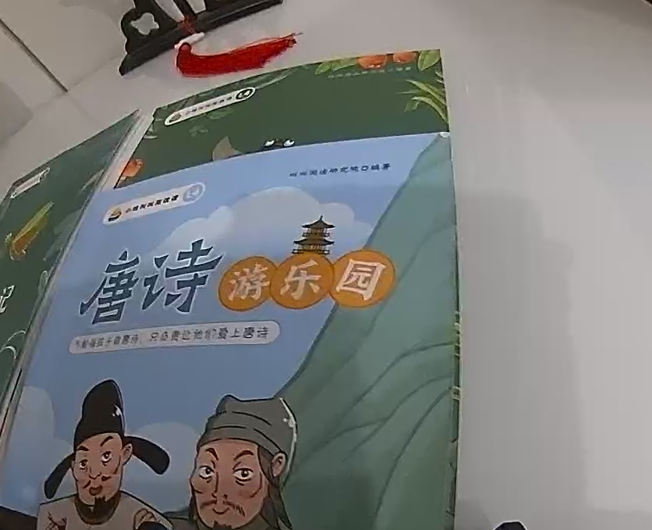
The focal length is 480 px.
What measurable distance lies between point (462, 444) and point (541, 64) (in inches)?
7.43

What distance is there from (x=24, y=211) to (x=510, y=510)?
32.2 cm

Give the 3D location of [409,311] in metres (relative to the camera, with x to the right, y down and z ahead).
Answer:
(0.023, 0.013, 0.132)

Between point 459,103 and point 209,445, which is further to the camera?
point 459,103

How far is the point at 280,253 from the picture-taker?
0.159 metres

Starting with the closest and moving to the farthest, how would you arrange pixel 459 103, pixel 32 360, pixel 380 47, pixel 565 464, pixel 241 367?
pixel 565 464, pixel 241 367, pixel 32 360, pixel 459 103, pixel 380 47

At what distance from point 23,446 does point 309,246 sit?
13.3cm

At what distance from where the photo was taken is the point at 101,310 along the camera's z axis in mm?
172

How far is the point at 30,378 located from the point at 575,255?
210 millimetres

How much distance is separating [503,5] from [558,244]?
194 mm

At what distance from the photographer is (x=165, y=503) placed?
118mm

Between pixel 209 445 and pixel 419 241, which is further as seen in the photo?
pixel 419 241

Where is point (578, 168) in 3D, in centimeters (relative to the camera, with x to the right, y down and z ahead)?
(9.4, -4.2, 16.5)

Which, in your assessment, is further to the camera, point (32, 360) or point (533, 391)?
point (32, 360)

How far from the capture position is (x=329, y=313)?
13.9cm

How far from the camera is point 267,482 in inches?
4.49

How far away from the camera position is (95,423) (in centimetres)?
14.2

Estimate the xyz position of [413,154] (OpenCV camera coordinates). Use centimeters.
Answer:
(3.1, -4.1, 17.1)

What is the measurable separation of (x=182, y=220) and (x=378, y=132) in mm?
84

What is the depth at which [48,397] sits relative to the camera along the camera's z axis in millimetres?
157

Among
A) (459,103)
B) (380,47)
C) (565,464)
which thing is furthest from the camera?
(380,47)

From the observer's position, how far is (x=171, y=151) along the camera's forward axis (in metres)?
0.229

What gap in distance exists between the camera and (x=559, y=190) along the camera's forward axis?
0.161 m
